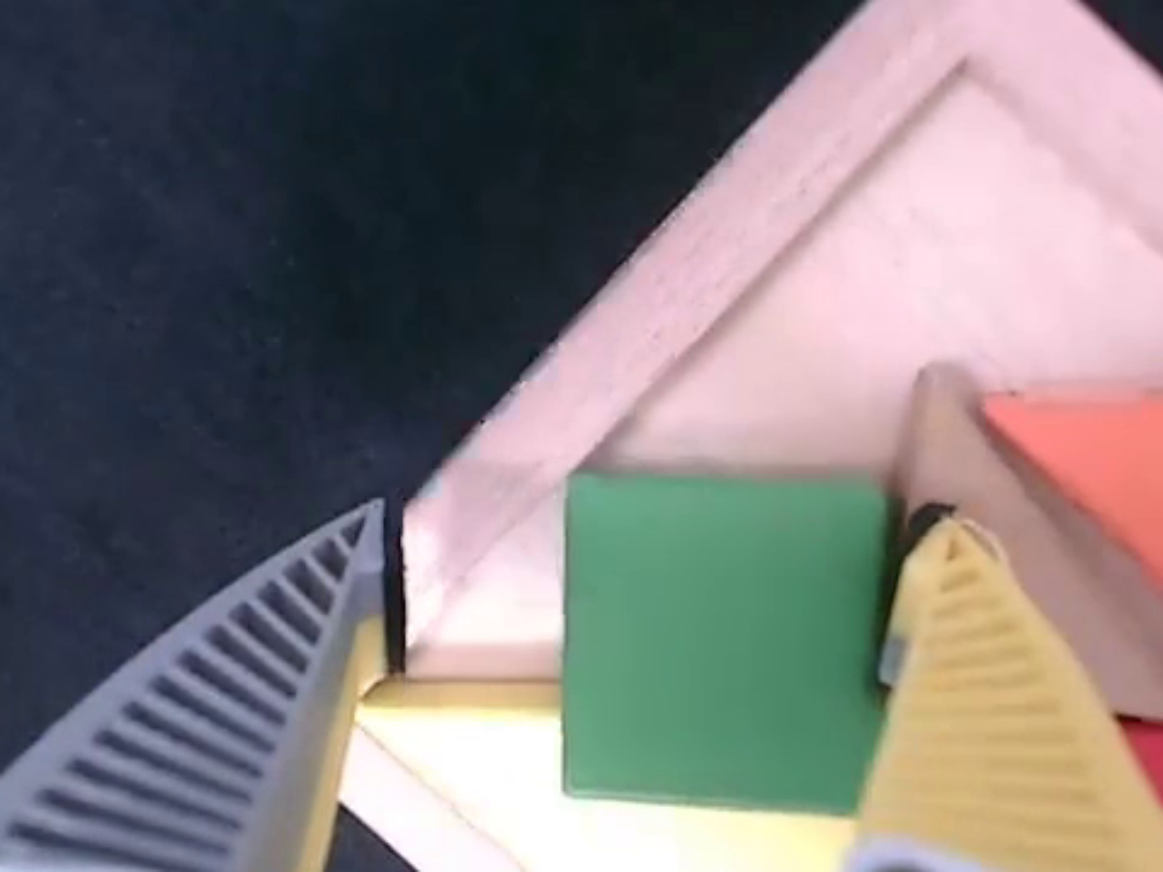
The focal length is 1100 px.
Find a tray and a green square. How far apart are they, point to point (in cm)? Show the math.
Tray: pixel (751, 188), depth ~ 11.7 cm
Green square: pixel (724, 635), depth ~ 12.1 cm
Offset across the image ~ 4.8 cm
Depth offset = 12.1 - 11.7 = 0.4 cm
Straight-line distance = sqrt(offset across the image**2 + depth offset**2) = sqrt(4.8**2 + 0.4**2) = 4.8 cm
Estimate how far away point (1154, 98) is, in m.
0.110
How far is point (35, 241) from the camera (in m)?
0.132
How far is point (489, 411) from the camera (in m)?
0.128
